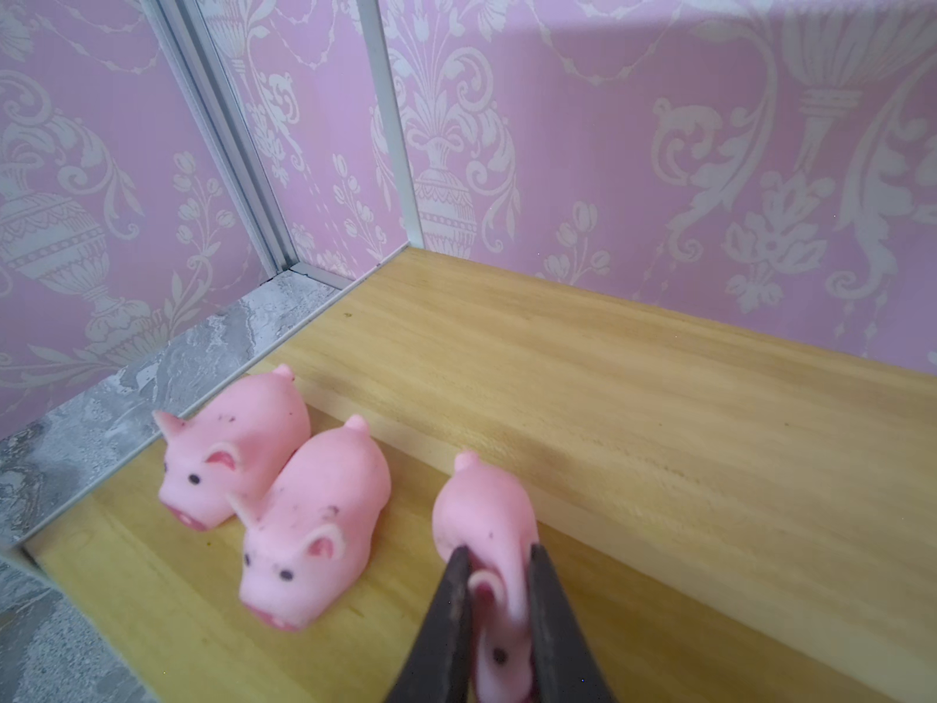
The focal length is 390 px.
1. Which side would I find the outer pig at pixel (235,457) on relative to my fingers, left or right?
left
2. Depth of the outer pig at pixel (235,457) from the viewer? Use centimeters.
11.2 cm
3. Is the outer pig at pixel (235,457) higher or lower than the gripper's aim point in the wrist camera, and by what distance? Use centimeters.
1.2 cm up
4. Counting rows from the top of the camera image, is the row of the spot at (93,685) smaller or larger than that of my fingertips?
larger
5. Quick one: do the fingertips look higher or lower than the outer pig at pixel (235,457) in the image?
lower
